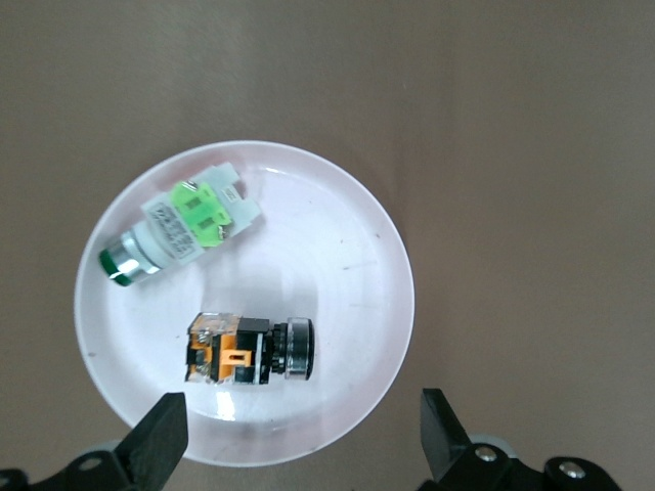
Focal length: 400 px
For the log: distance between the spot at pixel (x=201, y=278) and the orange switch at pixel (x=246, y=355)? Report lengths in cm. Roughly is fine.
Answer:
6 centimeters
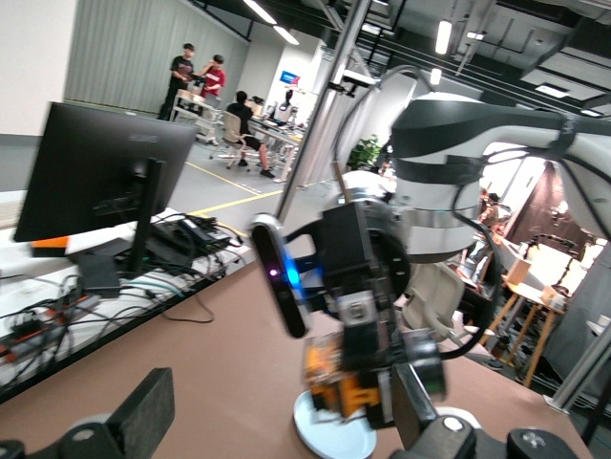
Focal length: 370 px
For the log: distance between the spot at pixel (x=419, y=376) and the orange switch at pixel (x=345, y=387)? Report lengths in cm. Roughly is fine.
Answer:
5 centimeters
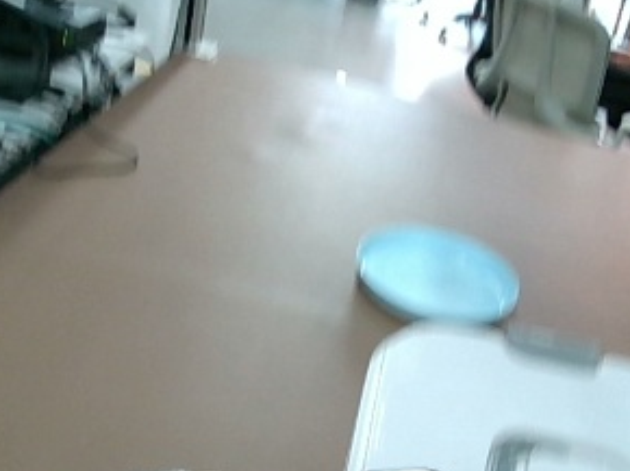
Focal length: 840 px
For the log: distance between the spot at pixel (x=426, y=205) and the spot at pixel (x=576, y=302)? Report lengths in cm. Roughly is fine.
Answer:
26 centimeters
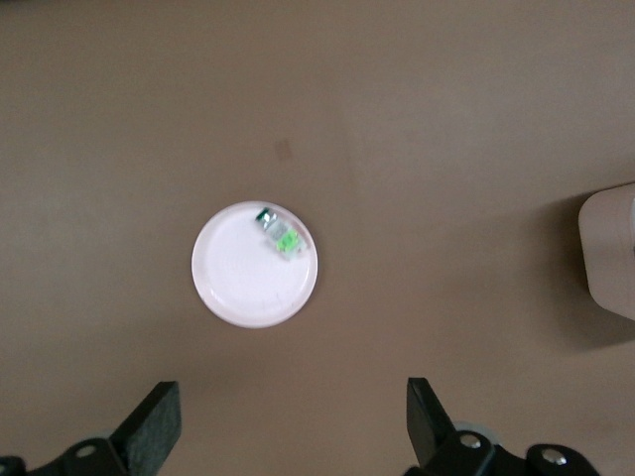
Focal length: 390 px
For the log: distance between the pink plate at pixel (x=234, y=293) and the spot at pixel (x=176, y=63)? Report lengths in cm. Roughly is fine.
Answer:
35 centimeters
